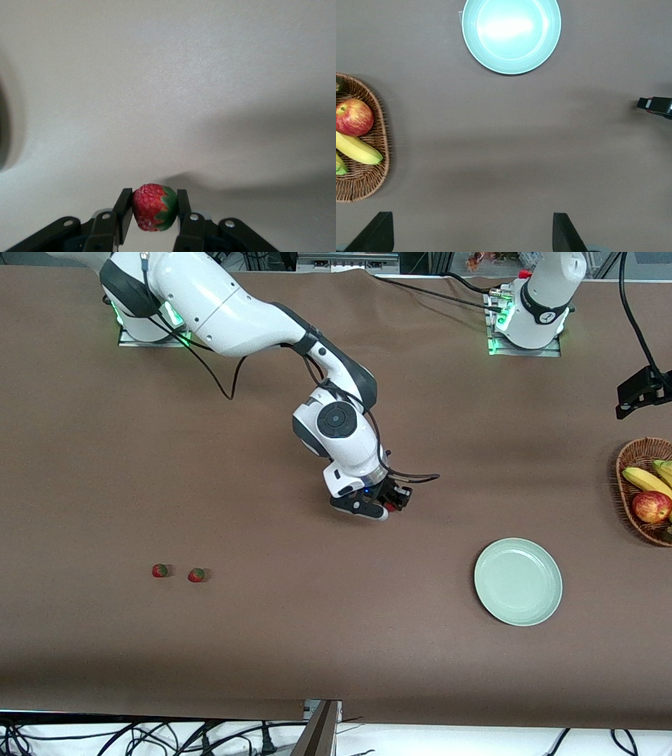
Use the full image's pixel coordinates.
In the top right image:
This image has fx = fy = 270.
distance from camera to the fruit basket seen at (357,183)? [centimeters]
Depth: 58.1cm.
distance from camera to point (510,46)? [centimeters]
Depth: 55.2cm.
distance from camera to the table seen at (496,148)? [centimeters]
Depth: 59.8cm.
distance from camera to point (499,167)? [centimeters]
Depth: 60.6cm.
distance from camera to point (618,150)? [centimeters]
Depth: 61.5cm.
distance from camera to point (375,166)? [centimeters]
Depth: 57.7cm.
